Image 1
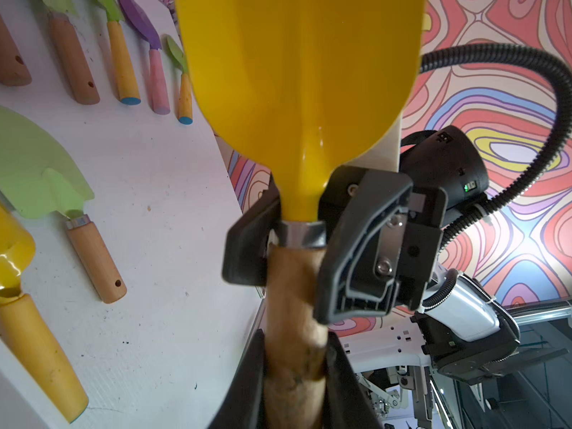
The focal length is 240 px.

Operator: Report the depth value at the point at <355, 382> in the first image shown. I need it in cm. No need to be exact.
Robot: 7
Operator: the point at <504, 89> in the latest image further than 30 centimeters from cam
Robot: yes
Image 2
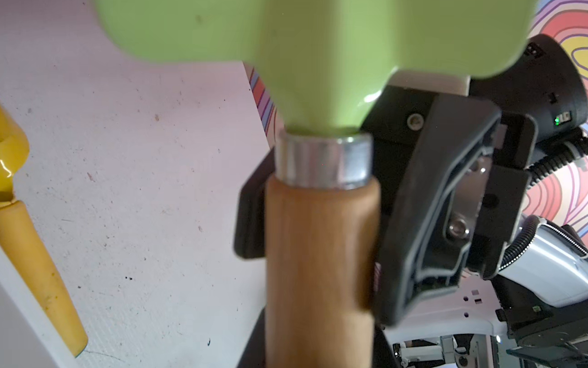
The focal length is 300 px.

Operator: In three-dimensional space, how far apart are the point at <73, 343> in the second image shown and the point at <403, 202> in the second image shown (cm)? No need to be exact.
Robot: 23
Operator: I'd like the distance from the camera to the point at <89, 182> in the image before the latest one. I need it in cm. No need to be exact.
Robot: 27
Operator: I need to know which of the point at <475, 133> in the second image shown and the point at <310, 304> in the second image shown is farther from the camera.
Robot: point at <475, 133> in the second image shown
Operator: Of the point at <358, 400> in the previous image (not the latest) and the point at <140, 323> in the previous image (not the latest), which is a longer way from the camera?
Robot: point at <140, 323> in the previous image (not the latest)
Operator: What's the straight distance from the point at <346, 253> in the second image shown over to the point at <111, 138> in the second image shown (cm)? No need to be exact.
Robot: 29
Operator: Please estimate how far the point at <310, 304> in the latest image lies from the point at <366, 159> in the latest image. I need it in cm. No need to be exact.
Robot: 3
